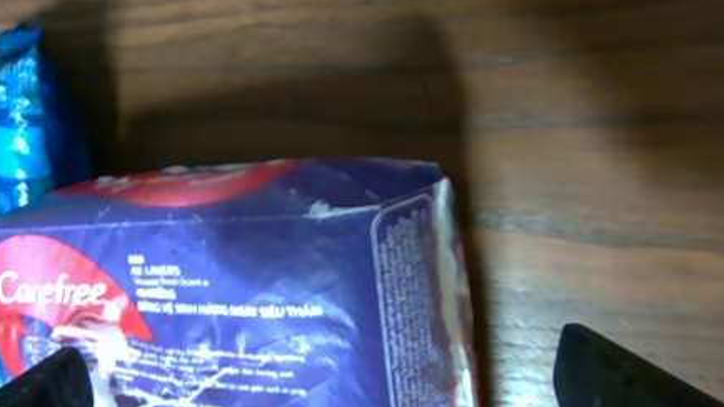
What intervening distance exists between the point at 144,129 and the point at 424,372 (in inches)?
4.94

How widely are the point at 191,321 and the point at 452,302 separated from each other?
0.204ft

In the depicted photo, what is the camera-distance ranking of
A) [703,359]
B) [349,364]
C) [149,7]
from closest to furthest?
[349,364] < [703,359] < [149,7]

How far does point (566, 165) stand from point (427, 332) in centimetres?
5.7

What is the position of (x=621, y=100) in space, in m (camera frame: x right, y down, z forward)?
(0.062, -0.025, 0.136)

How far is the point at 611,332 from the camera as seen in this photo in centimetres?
14.8

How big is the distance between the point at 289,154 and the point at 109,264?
0.208ft

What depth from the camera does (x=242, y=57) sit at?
16.5 cm

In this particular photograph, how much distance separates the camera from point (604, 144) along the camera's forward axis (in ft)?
0.457

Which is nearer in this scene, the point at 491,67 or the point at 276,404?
the point at 276,404

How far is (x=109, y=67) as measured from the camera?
183 mm

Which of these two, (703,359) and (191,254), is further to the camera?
(703,359)

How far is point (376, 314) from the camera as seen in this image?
113mm

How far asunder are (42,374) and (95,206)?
63mm

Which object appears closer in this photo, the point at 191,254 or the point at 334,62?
the point at 191,254

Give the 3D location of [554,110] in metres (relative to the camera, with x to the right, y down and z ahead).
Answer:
(0.048, -0.023, 0.141)

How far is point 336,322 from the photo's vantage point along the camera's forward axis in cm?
11.2

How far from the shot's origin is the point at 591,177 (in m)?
0.142

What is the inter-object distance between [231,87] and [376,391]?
0.103m

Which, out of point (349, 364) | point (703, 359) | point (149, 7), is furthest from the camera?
point (149, 7)

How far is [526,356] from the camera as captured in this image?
0.156 m

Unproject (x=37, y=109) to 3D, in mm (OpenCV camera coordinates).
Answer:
(-101, -29, 158)

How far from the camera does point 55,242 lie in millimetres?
132
